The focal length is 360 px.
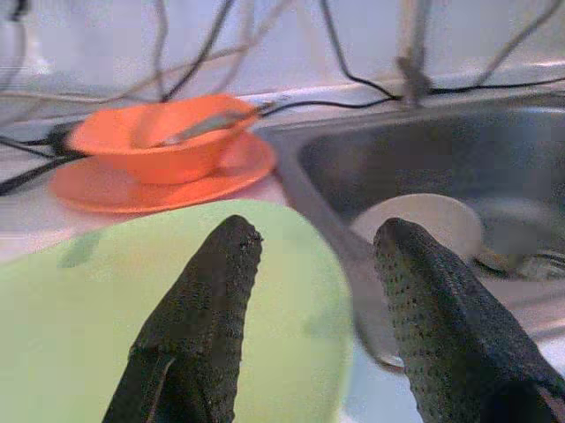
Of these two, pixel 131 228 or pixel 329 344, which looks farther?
pixel 131 228

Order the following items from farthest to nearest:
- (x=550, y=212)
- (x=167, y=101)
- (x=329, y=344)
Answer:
1. (x=550, y=212)
2. (x=167, y=101)
3. (x=329, y=344)

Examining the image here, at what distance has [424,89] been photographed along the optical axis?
0.539 meters

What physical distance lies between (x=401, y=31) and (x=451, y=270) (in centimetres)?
60.3

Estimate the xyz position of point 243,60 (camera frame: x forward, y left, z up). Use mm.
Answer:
(530, 63, 231)

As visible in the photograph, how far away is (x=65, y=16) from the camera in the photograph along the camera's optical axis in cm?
46.4

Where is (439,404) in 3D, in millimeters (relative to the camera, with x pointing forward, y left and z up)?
(66, -28, -35)

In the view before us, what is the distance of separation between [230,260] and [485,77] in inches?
28.28

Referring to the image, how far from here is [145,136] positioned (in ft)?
1.385

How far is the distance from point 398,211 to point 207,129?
0.371m

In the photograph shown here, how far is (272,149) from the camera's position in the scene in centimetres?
45.1

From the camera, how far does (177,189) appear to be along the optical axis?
14.13 inches

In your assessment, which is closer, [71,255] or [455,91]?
[71,255]

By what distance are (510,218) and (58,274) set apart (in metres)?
0.645

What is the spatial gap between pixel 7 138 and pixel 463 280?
61.0 centimetres

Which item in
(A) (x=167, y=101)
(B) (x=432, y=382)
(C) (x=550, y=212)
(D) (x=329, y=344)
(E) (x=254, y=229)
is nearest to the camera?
(B) (x=432, y=382)

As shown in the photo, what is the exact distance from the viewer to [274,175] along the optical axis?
1.272 feet

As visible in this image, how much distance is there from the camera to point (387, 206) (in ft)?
1.858

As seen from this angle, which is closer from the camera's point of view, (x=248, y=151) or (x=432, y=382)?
(x=432, y=382)

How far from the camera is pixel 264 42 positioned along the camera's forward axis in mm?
527

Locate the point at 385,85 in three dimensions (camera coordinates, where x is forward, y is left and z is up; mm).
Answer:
(591, -167, 215)

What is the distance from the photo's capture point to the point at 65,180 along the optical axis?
1.192ft

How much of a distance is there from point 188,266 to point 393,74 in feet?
1.990
